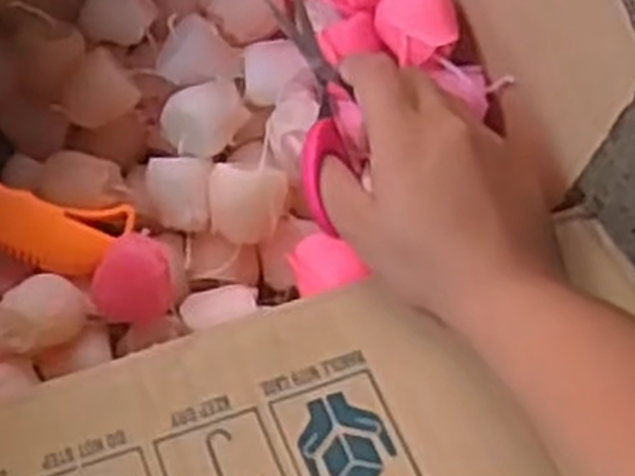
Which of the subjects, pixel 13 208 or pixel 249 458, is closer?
pixel 249 458

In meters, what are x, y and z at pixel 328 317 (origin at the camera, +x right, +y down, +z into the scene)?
(0.004, 0.035, 0.479)

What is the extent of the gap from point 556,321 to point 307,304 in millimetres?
122

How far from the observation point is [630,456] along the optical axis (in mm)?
347

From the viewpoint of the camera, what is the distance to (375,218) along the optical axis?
1.532 ft

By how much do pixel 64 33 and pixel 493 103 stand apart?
22.7 centimetres

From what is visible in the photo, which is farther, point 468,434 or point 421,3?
point 421,3

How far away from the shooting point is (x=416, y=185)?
1.497 feet

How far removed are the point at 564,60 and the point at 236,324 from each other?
0.175 m

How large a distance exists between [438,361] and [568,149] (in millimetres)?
106

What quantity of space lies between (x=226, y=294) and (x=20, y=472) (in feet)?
0.504

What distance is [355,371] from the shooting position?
0.468 m

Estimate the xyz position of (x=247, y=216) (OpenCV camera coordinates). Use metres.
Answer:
(-0.035, -0.011, 0.543)

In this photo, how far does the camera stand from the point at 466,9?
21.78 inches

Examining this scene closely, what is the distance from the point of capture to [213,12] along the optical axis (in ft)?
1.907

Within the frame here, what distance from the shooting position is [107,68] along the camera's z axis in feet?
1.831

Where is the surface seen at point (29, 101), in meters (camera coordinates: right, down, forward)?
(-0.157, -0.074, 0.575)

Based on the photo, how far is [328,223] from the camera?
0.479 m

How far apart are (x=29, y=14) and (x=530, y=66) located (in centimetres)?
26.0

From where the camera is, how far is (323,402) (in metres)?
0.460

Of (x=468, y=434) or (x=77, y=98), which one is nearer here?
(x=468, y=434)
